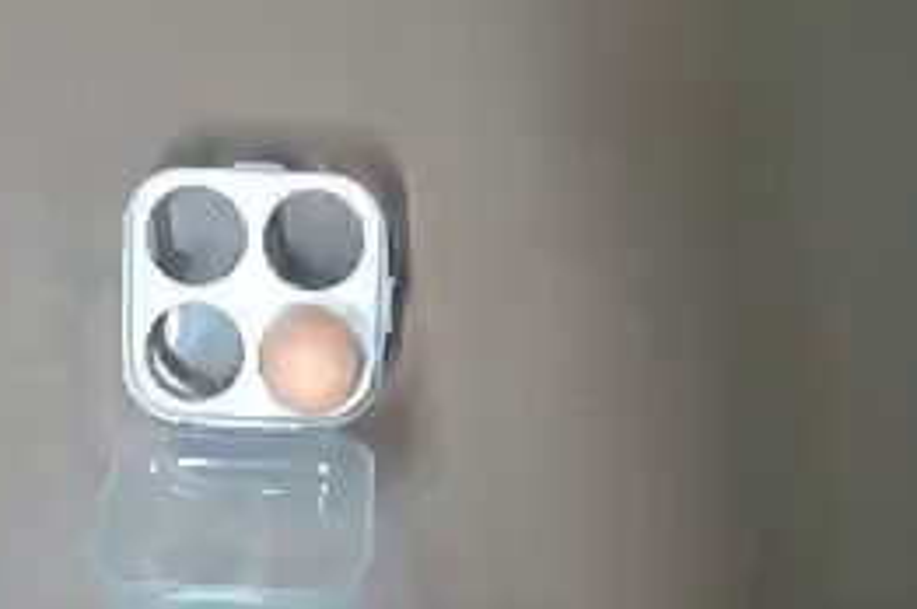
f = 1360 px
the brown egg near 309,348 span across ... 4.0 cm
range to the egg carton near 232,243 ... 55.3 cm
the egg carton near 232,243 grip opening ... 10.7 cm
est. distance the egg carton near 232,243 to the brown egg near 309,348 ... 5.7 cm
